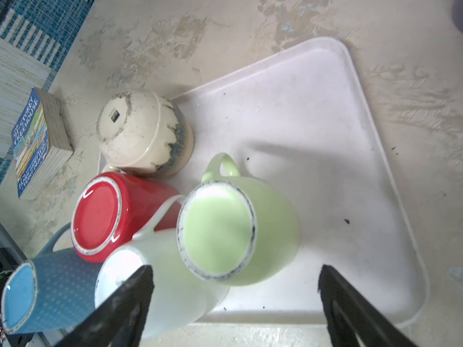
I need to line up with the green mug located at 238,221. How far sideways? Right: 0.3 cm.
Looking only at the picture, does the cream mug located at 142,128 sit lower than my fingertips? Nope.
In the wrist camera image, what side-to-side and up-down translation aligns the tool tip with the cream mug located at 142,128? Left: 9.4 cm, up: 2.6 cm.
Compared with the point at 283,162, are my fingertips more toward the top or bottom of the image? Bottom.
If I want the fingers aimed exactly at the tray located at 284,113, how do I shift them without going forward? Right: 6.0 cm, up: 3.1 cm.
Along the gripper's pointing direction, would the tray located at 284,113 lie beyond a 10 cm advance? Yep.
